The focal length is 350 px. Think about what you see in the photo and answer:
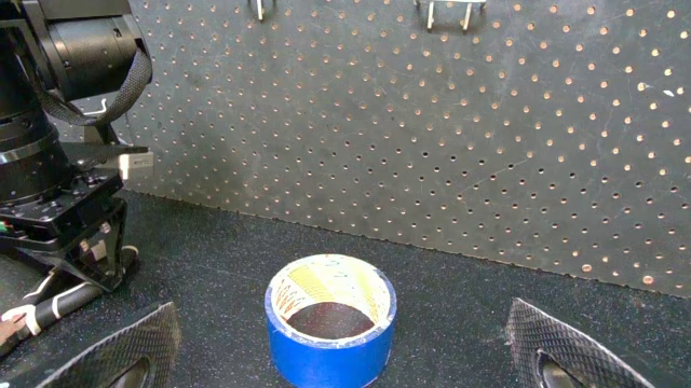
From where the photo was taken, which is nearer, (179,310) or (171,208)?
(179,310)

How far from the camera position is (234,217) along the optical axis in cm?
42.1

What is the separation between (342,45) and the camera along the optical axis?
1.042ft

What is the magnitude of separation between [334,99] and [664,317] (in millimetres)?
351

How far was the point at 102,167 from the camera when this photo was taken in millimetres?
278

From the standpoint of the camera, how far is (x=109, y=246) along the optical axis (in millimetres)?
293

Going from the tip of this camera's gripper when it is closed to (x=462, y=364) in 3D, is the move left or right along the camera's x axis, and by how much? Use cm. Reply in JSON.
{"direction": "right", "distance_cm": 8.8}

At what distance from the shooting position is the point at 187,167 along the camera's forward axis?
42.2 centimetres

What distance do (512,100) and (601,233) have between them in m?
0.150

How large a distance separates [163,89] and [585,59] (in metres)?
0.402

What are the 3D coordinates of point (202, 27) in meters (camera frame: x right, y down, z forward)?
(-0.140, -0.169, 0.348)

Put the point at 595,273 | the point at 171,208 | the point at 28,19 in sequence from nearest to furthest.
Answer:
1. the point at 28,19
2. the point at 595,273
3. the point at 171,208

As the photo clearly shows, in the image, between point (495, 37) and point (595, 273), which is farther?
point (595, 273)

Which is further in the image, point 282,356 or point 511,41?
point 511,41

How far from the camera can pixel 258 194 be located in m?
0.411

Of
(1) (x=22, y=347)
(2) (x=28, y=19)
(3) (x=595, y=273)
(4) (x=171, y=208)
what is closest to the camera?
(2) (x=28, y=19)

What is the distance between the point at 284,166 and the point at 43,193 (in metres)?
0.207

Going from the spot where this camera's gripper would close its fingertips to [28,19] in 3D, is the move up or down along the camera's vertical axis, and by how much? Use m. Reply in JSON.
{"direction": "up", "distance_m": 0.133}

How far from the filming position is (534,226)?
335 millimetres

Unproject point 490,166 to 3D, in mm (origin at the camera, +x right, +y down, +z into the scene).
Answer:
(135, -28, 324)

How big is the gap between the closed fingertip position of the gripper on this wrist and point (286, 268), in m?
0.183

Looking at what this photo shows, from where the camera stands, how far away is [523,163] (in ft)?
1.031

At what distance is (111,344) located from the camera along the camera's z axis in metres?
0.072

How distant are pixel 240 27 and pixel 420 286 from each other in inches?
11.83

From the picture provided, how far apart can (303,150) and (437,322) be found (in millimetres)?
211

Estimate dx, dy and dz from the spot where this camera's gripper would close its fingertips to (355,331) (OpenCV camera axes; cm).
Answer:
(1.0, 7.9, 19.0)

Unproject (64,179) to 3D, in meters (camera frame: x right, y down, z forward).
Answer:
(-0.193, -0.013, 0.243)
